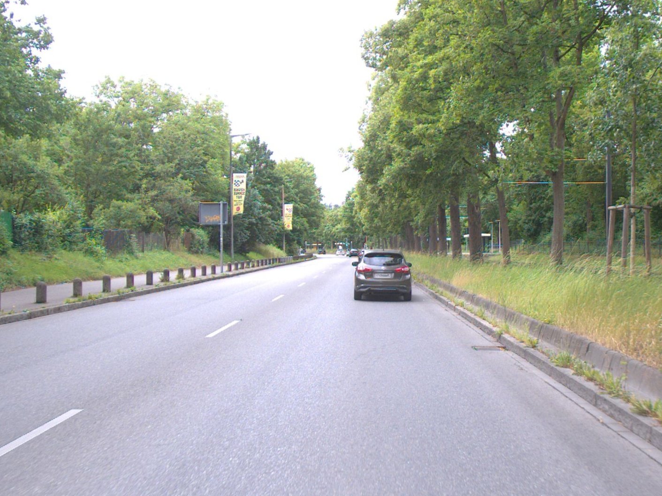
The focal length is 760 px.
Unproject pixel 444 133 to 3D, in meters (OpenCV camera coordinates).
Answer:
(3.79, -3.65, 25.11)

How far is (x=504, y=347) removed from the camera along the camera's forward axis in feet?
39.9

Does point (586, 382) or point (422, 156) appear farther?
point (422, 156)

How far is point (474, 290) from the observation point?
2074cm

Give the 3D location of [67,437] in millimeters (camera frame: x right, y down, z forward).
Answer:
(-2091, 1435, 6184)

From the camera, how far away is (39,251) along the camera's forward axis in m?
32.4

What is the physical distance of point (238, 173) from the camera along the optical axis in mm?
72956

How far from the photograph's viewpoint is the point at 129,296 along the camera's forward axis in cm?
2490

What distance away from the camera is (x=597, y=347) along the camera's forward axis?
30.2 ft

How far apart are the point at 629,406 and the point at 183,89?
69010 millimetres

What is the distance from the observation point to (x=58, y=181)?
46.3 meters

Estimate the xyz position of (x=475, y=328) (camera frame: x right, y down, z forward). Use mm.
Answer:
(2852, 1524, 14809)

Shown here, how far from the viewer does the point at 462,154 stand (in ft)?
89.3

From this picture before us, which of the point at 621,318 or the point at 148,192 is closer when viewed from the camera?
the point at 621,318

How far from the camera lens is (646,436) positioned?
20.0ft

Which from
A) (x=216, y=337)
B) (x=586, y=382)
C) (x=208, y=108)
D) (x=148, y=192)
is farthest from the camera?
(x=208, y=108)

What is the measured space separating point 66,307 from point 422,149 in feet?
44.5

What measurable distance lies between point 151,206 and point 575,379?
4614 cm

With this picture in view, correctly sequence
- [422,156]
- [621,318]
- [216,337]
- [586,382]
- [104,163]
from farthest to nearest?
1. [104,163]
2. [422,156]
3. [216,337]
4. [621,318]
5. [586,382]

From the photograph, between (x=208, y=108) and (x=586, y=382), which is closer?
(x=586, y=382)

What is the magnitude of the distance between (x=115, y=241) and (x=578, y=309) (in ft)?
112

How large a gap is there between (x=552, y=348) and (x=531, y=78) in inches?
466

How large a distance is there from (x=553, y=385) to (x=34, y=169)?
39627 mm
